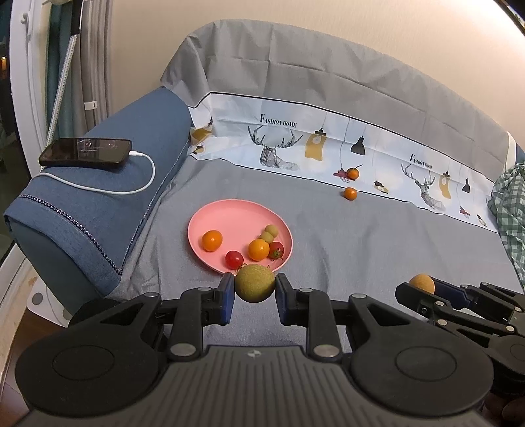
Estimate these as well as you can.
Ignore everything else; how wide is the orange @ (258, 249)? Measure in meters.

The orange @ (258, 249): about 0.039 meters.

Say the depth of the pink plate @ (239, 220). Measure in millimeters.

That's 505 millimeters.

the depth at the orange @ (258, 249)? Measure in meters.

The camera is 0.424 meters from the orange @ (258, 249).

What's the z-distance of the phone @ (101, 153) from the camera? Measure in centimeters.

Roughly 31.7 centimeters from the viewpoint.

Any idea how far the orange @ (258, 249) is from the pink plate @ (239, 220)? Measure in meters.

Somewhere around 0.102 meters.

